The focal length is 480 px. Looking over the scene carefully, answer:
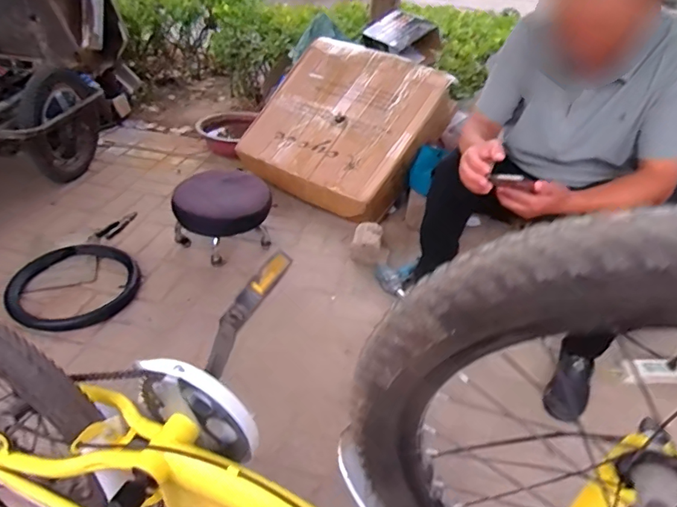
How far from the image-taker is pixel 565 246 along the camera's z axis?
21.9 centimetres

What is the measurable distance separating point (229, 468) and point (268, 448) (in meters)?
0.610

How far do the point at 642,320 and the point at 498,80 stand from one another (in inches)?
40.72

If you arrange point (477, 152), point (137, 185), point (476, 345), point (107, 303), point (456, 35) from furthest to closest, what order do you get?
point (456, 35), point (137, 185), point (107, 303), point (477, 152), point (476, 345)

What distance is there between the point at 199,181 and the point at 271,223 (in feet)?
1.047

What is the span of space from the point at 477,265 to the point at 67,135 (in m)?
2.003

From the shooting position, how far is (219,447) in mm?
555

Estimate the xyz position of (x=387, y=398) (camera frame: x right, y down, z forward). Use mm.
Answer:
(32, 95, 315)

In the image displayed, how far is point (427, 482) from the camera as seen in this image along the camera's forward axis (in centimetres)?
36.5

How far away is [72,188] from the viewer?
6.242 feet

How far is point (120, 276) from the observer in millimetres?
1464

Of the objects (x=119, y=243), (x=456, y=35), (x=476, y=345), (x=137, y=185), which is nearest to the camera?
(x=476, y=345)

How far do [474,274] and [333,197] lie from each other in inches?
60.84

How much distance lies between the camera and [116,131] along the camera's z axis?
8.073 feet

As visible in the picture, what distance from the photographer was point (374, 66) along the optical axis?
1.979m

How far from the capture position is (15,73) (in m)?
2.084

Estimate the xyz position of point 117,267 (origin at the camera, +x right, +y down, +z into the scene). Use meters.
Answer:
(-0.701, 0.043, 1.505)

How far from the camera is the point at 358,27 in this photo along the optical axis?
2.527 m

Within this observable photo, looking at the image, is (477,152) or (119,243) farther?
(119,243)

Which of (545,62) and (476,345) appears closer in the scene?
(476,345)

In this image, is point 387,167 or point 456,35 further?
point 456,35

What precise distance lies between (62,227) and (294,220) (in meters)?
0.839

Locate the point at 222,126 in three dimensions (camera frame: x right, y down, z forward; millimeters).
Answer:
(-604, -661, 2469)
